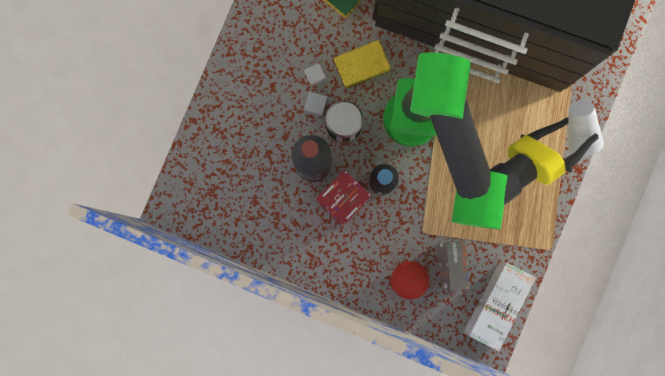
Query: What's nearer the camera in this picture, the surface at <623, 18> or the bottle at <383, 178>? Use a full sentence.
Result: Of the bottle at <383, 178> and the surface at <623, 18>, the one nearer the lens is the surface at <623, 18>.
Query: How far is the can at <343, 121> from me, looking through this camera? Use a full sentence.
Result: Seen from the camera, the can at <343, 121> lies at a depth of 7.4 feet.
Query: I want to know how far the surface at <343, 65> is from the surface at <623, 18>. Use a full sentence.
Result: A straight line from the surface at <343, 65> to the surface at <623, 18> would be 2.0 feet long.
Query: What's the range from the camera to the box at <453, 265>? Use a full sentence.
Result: In camera coordinates, the box at <453, 265> has a depth of 7.1 feet.
